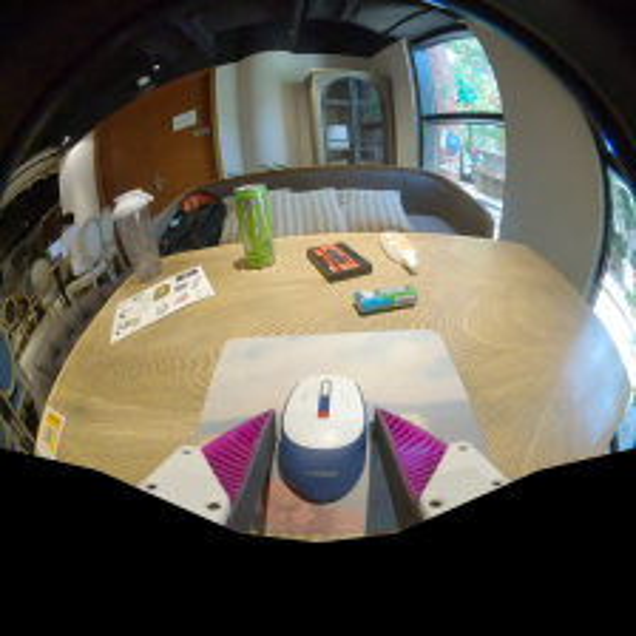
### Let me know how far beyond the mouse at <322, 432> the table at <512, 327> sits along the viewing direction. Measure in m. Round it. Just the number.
0.12

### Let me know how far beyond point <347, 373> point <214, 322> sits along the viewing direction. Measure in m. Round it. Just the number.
0.09

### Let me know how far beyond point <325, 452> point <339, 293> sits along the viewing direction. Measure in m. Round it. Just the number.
0.22

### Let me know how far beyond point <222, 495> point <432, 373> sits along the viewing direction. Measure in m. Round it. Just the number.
0.17

